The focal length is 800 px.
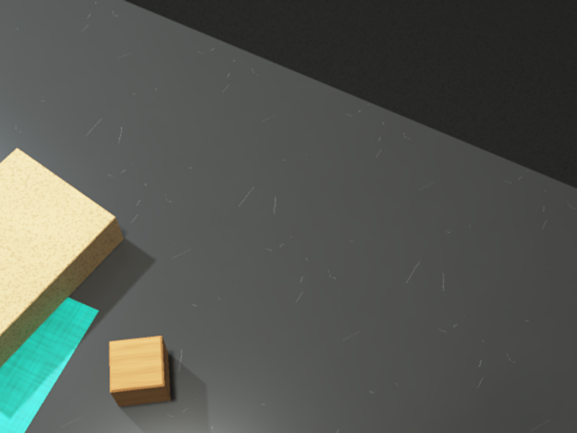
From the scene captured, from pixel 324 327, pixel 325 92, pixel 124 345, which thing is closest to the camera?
pixel 124 345

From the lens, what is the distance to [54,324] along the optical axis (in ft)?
2.216

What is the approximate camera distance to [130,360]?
0.619 m

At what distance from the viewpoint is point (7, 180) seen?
69.6 cm

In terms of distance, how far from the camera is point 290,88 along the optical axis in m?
0.798

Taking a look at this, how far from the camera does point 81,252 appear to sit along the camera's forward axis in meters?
0.664

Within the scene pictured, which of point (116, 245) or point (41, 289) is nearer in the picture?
point (41, 289)

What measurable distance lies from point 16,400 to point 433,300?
35.1 centimetres

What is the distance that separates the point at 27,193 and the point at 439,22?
48.90 inches

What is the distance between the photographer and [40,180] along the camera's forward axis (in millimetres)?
696

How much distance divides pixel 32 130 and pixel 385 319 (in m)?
0.378

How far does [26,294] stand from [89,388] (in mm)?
91

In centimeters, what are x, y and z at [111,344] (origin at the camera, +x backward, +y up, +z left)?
(-62.5, -9.8, 13.7)

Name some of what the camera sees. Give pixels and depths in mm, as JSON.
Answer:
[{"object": "block", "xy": [139, 371], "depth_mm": 614}, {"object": "box", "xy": [9, 260], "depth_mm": 659}]

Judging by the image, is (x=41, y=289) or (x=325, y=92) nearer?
(x=41, y=289)

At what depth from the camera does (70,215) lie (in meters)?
0.680

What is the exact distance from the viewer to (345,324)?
67.8cm

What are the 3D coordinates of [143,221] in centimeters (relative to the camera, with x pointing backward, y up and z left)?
(-72.4, -0.4, 12.9)
